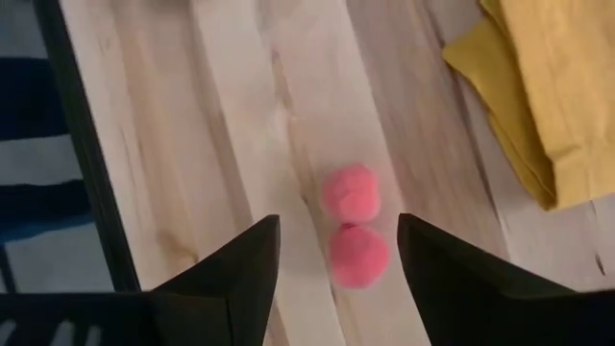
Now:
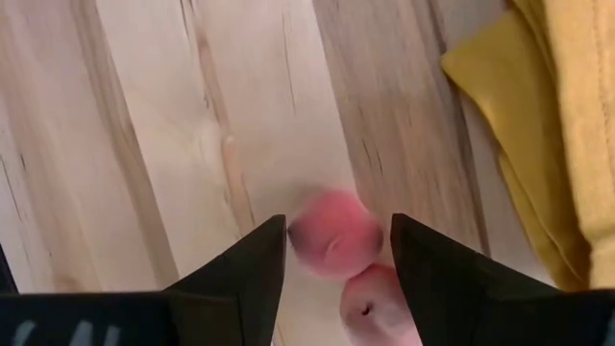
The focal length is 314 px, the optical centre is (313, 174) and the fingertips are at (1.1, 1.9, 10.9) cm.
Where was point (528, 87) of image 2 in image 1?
[501, 64]
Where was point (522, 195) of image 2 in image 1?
[506, 139]
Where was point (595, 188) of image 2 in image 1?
[552, 124]
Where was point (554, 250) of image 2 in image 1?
[534, 177]
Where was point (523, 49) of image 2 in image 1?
[495, 40]
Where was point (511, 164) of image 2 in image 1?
[497, 119]
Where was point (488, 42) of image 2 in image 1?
[472, 38]
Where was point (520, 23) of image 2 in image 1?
[492, 24]
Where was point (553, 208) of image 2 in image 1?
[529, 146]
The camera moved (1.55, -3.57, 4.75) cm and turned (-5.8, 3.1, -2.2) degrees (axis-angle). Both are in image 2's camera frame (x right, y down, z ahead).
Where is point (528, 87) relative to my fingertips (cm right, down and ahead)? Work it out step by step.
In image 1: (501, 64)
Lens distortion: small
Corrected for the turn = (501, 64) rotated by (5.8, -3.1, 2.2) degrees = (490, 38)
Shift in y = 38 − 87 = -49 px
Pixels from centre = 38 − 174 = -136 px
Depth = (focal length × move down − pixels from centre × move ahead) ÷ shift = (314 × (-3.57) − (-136) × 4.75) ÷ (-49) = (-1120.98 − (-646)) ÷ (-49) = -474.98 ÷ (-49) = 9.7 cm
Right of the camera = (x − centre x) × depth ÷ focal length = (528 − 313) × 9.7 ÷ 314 = 6.6 cm
Down from the camera = (y − centre y) × depth ÷ focal length = (87 − 174) × 9.7 ÷ 314 = -2.7 cm
Offset = (right, down, depth) − fingertips = (6.6, -2.7, 9.7) − (1.1, 1.9, 10.9) = (5.5, -4.6, -1.2) cm
Is that point where the fingertips would close? no
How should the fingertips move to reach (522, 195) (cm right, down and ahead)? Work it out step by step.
In image 1: (506, 139)
Lens distortion: small
Corrected for the turn = (506, 139) rotated by (5.8, -3.1, 2.2) degrees = (488, 115)
Shift in y = 115 − 195 = -80 px
Pixels from centre = 115 − 174 = -59 px
Depth = (focal length × move down − pixels from centre × move ahead) ÷ shift = (314 × (-3.57) − (-59) × 4.75) ÷ (-80) = (-1120.98 − (-280.25)) ÷ (-80) = -840.73 ÷ (-80) = 10.5 cm
Right of the camera = (x − centre x) × depth ÷ focal length = (522 − 313) × 10.5 ÷ 314 = 7.0 cm
Down from the camera = (y − centre y) × depth ÷ focal length = (195 − 174) × 10.5 ÷ 314 = 0.7 cm
Offset = (right, down, depth) − fingertips = (7.0, 0.7, 10.5) − (1.1, 1.9, 10.9) = (5.9, -1.2, -0.4) cm
Is that point where the fingertips would close? no
